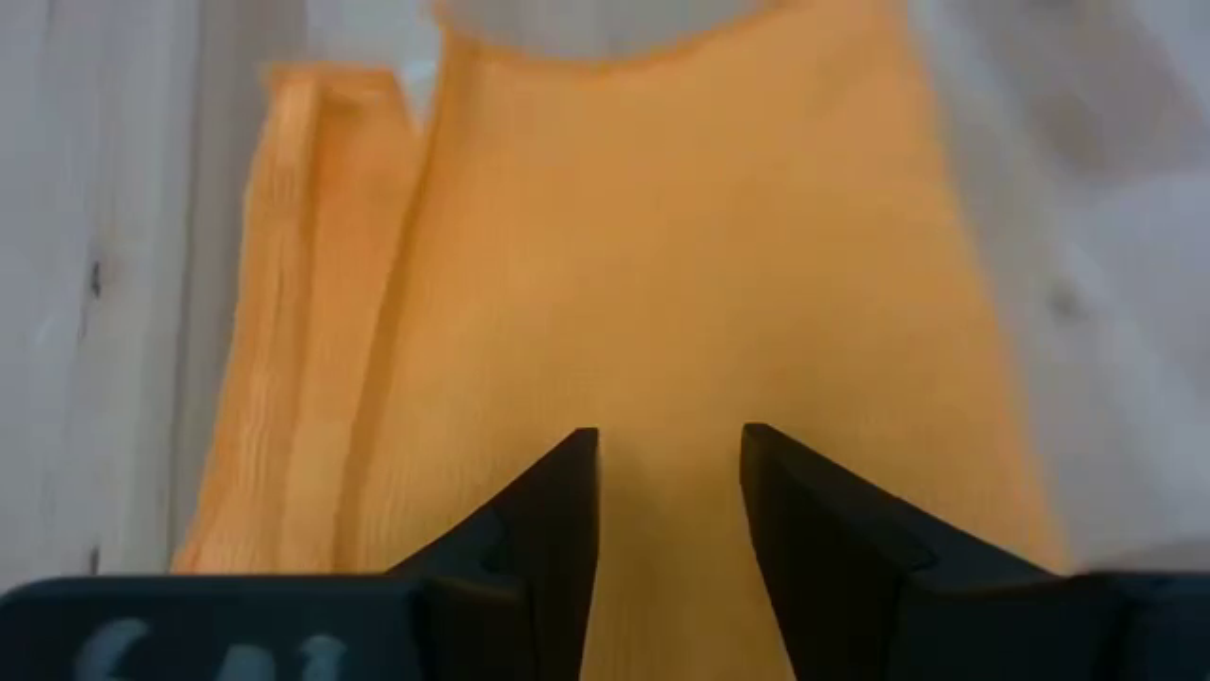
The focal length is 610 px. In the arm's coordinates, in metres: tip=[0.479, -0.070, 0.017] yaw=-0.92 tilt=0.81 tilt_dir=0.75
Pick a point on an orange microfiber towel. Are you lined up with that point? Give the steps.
Orange microfiber towel: pixel (653, 258)
Spot straight below the gripper: (668, 475)
Offset right in the image ≈ -0.002 m
Offset up in the image ≈ 0.048 m
Image right, in the arm's axes = (cos(yaw), sin(yaw)) = (cos(-0.92), sin(-0.92)) = (0.606, -0.796)
Image up, in the arm's axes = (-sin(yaw), cos(yaw)) = (0.796, 0.606)
Move = offset right × image right + offset up × image up = -0.002 × (0.606, -0.796) + 0.048 × (0.796, 0.606) = (0.037, 0.031) m
New position = tip + move = (0.479, -0.070) + (0.037, 0.031) = (0.516, -0.039) m
Distance to move = √(0.037² + 0.031²) = 0.048 m
Lined up (within 0.02 m)? 0.048 ≥ 0.02, so no
